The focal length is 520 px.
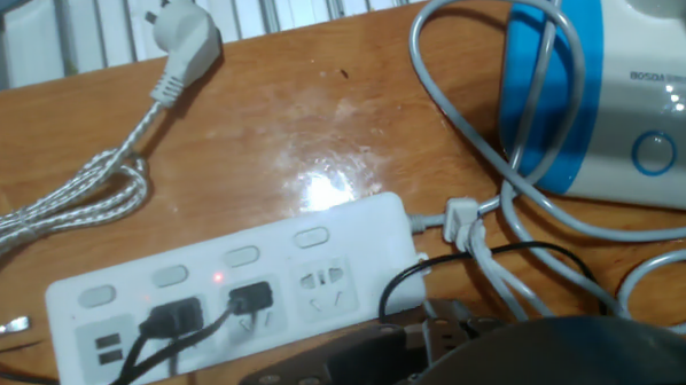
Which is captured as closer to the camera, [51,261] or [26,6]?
[51,261]

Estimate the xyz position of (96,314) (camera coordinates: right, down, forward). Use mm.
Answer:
(-140, 70, 301)

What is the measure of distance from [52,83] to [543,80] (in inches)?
12.48

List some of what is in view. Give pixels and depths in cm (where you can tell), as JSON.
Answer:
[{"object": "thin white cable", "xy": [486, 254]}, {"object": "braided cord", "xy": [186, 52]}, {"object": "long white rectangular power strip", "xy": [282, 264], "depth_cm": 30.2}]

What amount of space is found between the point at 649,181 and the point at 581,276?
0.240 feet

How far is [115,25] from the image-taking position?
0.360 meters

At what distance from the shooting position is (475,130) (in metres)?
0.342

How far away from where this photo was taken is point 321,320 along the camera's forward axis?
30.0 centimetres

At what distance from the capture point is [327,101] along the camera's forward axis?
34.7 centimetres

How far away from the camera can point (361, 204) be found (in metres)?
0.307

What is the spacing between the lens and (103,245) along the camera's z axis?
1.106 feet

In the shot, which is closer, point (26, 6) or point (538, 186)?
point (538, 186)

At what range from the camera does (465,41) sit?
1.153 feet

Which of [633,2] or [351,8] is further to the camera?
[351,8]

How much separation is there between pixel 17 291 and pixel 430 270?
0.262m

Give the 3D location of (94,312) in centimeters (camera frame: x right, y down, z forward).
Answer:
(-14.2, 6.8, 30.1)

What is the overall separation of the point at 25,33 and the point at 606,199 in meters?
0.398

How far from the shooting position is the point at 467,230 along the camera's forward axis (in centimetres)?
29.3
